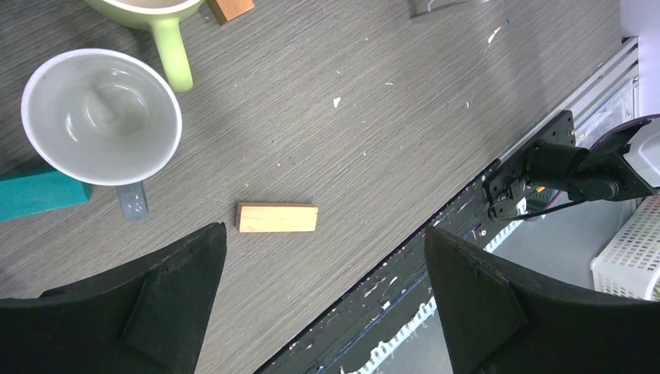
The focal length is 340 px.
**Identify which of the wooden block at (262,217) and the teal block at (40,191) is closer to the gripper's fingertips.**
wooden block

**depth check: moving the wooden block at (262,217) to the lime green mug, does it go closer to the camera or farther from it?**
closer

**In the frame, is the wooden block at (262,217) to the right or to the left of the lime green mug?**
right

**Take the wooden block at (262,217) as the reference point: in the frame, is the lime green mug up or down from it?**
up

